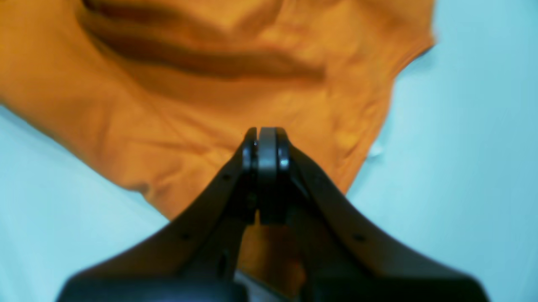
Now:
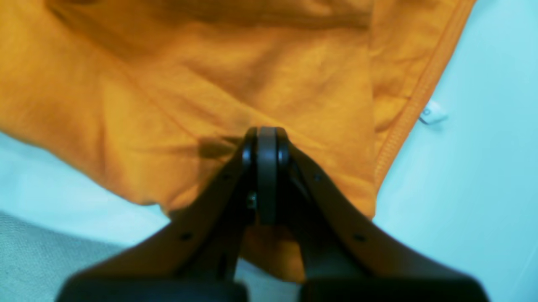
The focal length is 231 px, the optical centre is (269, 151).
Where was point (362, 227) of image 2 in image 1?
on the gripper
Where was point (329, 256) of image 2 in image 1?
on the gripper
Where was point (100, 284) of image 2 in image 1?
on the gripper
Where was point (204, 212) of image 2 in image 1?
on the gripper
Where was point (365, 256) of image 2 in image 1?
on the gripper
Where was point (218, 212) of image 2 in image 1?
on the gripper
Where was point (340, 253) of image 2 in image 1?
on the gripper
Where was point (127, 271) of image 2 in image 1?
on the gripper
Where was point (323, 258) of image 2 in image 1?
on the gripper
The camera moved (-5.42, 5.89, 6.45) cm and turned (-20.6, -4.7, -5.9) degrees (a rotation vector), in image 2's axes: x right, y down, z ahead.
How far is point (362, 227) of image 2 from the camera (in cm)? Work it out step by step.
Match in image 1: it moves with the camera, so can't triangulate
Depth ≈ 6.1 cm
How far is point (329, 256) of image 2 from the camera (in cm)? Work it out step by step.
Match in image 1: it moves with the camera, so can't triangulate
Depth ≈ 6.5 cm
